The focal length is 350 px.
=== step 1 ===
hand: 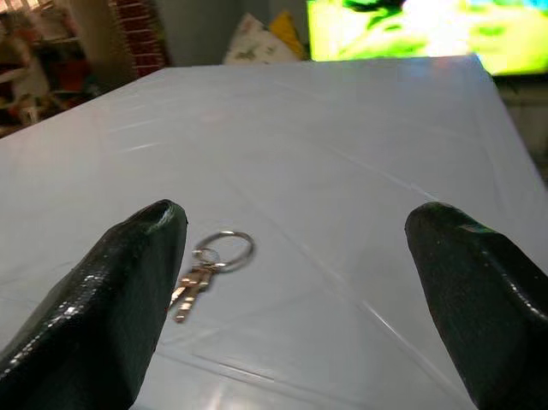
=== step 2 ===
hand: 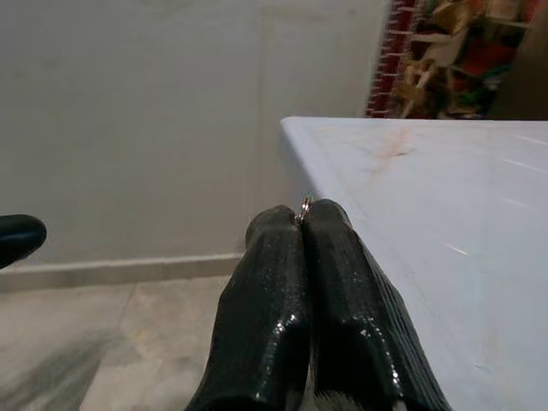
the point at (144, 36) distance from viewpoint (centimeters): 81
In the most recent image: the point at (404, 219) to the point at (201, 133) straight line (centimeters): 70
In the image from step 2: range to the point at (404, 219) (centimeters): 29
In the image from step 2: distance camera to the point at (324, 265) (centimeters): 7
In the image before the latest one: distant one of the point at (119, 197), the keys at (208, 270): point at (119, 197)
